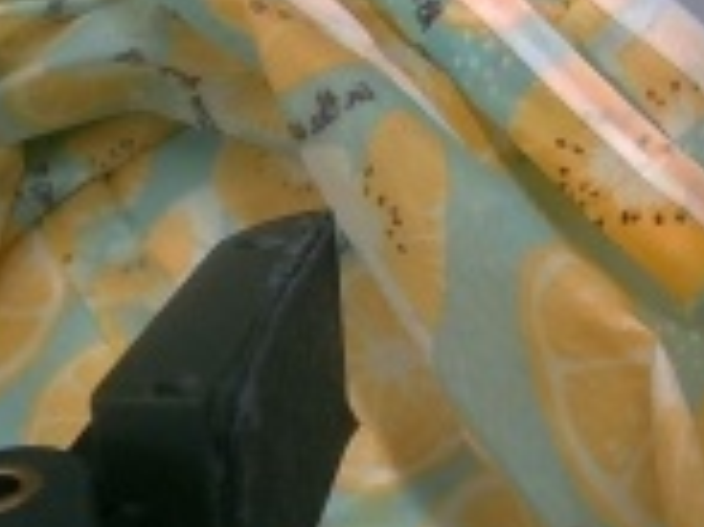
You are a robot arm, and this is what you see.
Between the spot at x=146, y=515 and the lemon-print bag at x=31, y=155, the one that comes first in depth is the spot at x=146, y=515.
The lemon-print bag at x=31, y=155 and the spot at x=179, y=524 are one hundred ninety-nine millimetres apart.
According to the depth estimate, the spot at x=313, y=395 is ninety-two millimetres from the camera.
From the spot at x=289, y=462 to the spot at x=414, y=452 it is one hundred twenty millimetres.
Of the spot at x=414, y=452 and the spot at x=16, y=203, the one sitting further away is the spot at x=16, y=203.
